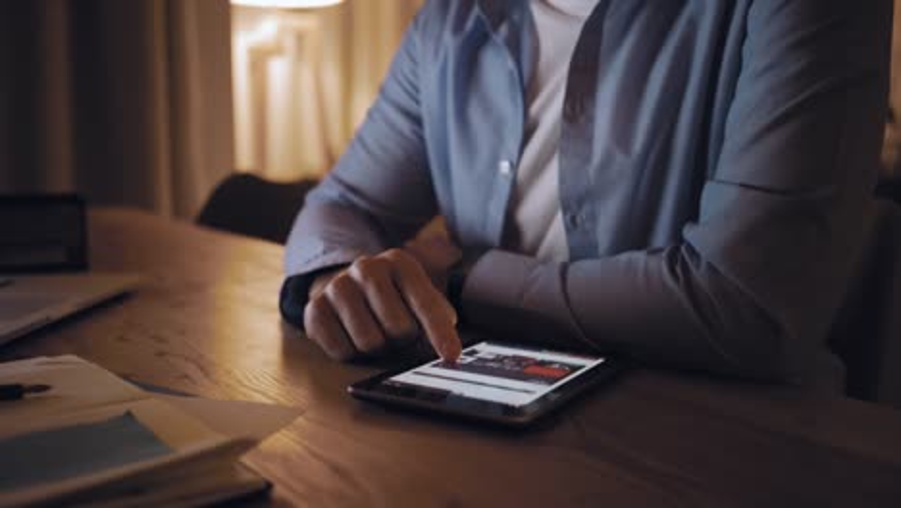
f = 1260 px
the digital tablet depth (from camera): 0.877 m
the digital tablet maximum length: 0.186 m
